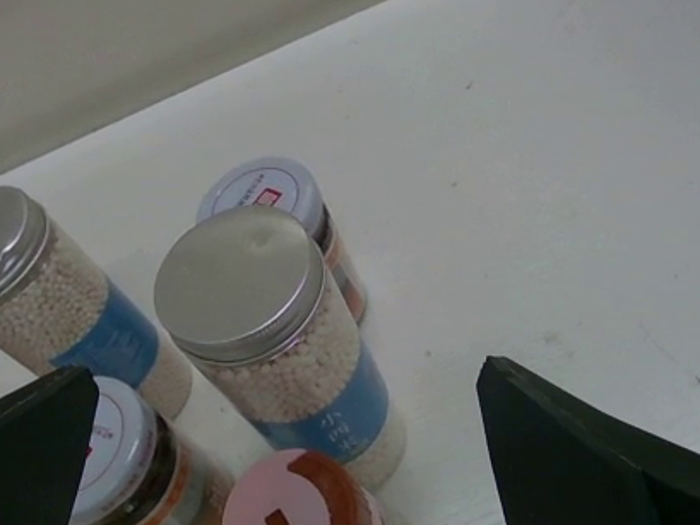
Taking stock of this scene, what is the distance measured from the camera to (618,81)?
1.424 ft

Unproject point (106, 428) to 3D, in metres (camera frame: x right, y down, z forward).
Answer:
(-0.098, 0.067, 0.262)

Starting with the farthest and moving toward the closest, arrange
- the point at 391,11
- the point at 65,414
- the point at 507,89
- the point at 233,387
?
the point at 391,11 > the point at 507,89 > the point at 233,387 > the point at 65,414

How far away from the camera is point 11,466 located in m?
0.103

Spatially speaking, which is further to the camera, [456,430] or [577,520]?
[456,430]

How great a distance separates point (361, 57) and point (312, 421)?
0.348 metres

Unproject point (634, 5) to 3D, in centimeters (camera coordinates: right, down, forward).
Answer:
(19.2, -17.4, 47.3)

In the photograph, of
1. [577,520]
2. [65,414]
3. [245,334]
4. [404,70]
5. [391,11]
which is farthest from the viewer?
[391,11]

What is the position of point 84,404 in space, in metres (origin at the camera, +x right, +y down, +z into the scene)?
(-0.056, 0.030, 0.138)

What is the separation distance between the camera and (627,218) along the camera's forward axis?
1.221 feet

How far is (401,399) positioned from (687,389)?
13.1 centimetres

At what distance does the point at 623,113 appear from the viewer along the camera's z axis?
41.7 centimetres

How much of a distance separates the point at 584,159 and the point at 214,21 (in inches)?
12.76

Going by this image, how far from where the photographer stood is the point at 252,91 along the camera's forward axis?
1.755ft

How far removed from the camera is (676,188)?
0.375 metres

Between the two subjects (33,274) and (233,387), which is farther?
(33,274)

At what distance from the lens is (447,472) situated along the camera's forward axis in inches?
12.34

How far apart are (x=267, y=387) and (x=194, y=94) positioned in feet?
1.277

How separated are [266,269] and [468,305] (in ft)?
0.572

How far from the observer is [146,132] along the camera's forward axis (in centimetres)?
54.4

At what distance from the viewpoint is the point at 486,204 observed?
40.4cm

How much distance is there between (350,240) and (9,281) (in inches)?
8.07

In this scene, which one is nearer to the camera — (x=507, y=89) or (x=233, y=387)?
(x=233, y=387)
